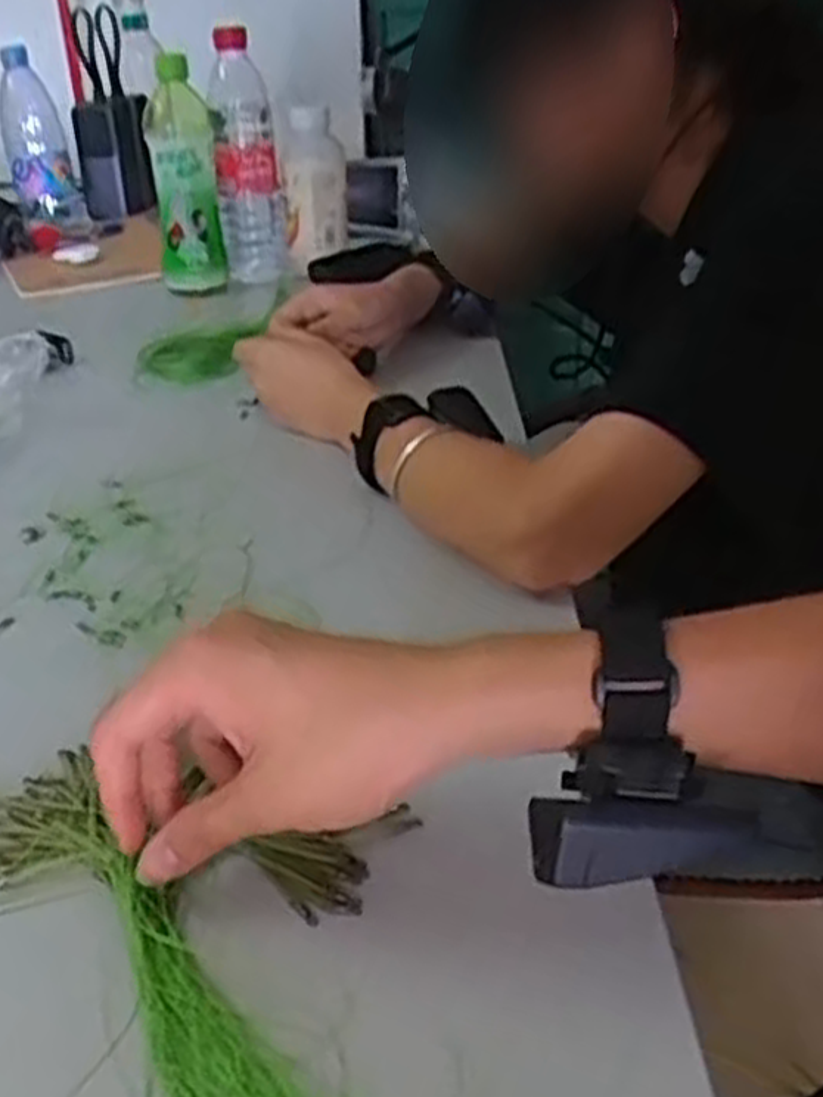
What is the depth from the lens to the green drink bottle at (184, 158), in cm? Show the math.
Edges: (167, 50), (199, 295)
Real size across the line of sight ≈ 23.9 cm
Apparent size = √((199 - 167)² + (295 - 50)²) = 247 px
Focal length ≈ 1130 px
Depth = focal length × real size / apparent size = 1130 × 23.9 / 247 = 109.3 cm
